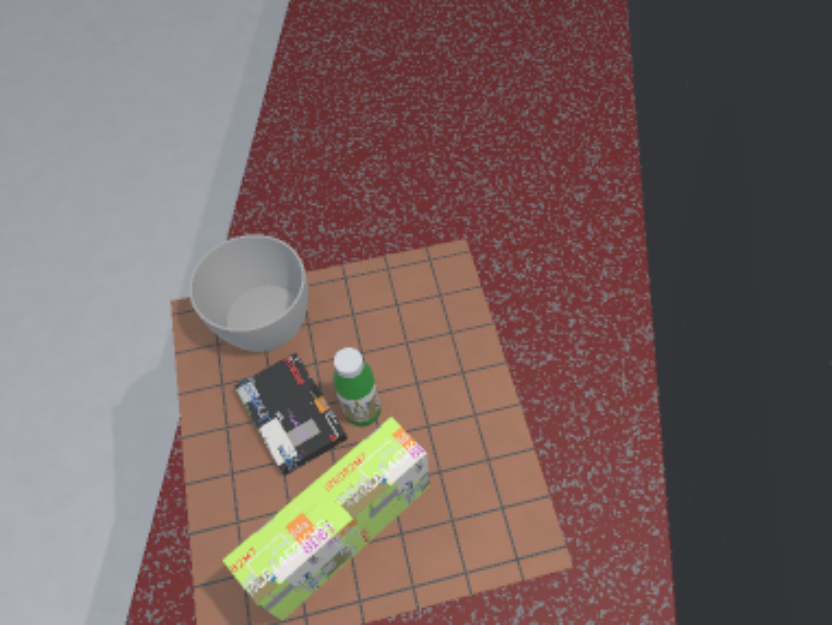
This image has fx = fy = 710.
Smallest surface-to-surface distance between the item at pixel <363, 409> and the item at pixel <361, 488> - 2.0 inches
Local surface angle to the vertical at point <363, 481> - 90 deg
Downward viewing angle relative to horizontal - 59 deg
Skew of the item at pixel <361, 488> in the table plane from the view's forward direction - 53 deg
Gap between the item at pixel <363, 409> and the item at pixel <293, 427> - 0.4 inches
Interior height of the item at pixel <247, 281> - 3.4 inches
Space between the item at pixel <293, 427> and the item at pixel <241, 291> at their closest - 0.8 inches
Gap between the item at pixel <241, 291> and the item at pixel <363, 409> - 3.8 inches
